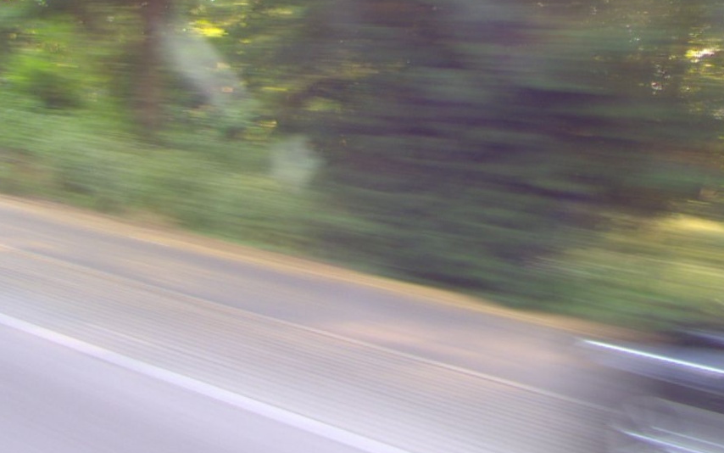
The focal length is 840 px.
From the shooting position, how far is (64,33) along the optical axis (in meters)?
15.2

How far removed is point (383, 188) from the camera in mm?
10792

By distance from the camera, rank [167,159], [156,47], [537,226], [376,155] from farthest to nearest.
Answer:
[156,47]
[167,159]
[376,155]
[537,226]

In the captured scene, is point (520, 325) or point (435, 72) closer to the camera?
point (520, 325)

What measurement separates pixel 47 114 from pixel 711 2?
42.7 ft

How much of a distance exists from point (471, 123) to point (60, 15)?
968 cm

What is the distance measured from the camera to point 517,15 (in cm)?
819

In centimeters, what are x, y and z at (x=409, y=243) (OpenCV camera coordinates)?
(57, 18, 1010)

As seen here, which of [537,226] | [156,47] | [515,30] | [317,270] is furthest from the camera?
[156,47]

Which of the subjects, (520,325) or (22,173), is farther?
(22,173)

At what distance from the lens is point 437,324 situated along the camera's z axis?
8117 millimetres

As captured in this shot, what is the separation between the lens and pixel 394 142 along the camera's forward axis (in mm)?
10285

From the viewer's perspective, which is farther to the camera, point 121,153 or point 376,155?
point 121,153

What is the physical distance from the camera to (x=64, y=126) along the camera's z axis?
56.4ft

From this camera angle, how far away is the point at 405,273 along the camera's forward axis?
408 inches

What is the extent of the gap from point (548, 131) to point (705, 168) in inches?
73.8

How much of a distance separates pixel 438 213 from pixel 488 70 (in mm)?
1727

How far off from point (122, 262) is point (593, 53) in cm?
565

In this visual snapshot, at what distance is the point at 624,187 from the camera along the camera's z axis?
351 inches

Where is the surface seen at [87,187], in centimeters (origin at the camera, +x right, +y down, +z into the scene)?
(-446, -63, 1378)

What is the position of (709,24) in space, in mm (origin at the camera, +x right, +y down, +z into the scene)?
(3191, -1785, 7477)

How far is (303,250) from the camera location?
11238mm

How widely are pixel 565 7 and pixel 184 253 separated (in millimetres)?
5470
